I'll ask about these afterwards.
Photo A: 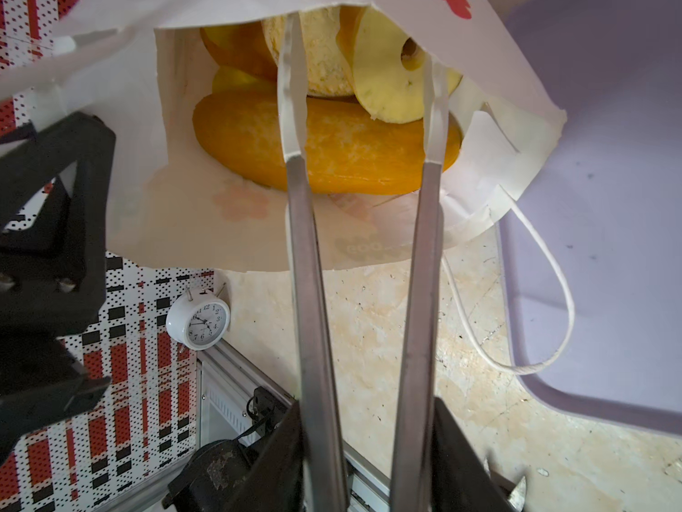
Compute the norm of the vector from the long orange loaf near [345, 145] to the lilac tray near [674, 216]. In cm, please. 20.7
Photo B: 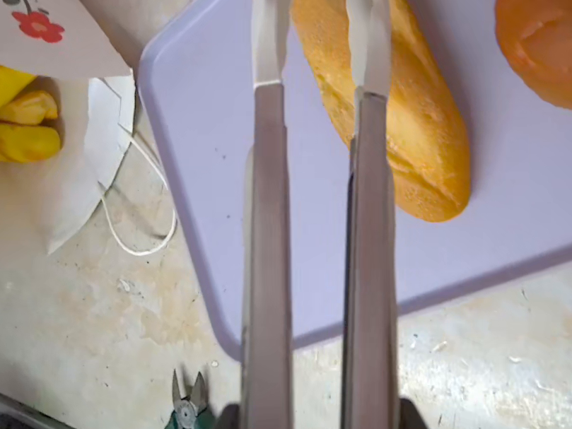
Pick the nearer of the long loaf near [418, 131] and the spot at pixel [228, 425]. spot at pixel [228, 425]
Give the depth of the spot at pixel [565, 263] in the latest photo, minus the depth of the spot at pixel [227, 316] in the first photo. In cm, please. -28.4
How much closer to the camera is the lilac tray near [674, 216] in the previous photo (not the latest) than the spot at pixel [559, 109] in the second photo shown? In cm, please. 8.0
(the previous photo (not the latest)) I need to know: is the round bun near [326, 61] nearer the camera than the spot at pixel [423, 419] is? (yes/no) no
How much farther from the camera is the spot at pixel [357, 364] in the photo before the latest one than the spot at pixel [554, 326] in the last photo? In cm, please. 9.2
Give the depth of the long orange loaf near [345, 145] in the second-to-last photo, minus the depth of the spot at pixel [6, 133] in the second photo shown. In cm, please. -26.3
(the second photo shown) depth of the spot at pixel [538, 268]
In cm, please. 26.2
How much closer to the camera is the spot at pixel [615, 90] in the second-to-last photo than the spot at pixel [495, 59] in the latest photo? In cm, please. 8.5
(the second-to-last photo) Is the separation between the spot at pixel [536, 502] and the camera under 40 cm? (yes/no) yes
